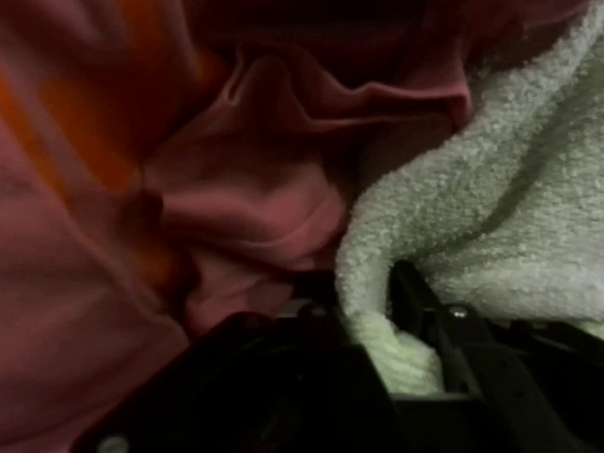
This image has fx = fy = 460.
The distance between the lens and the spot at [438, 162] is 5.2 in.
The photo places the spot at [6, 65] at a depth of 3.4 in.
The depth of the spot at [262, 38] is 4.9 in.
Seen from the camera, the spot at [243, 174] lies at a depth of 5.3 in.
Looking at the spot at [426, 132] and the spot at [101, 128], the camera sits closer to the spot at [101, 128].
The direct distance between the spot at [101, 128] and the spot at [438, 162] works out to 3.5 in.
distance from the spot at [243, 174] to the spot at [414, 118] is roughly 2.0 in
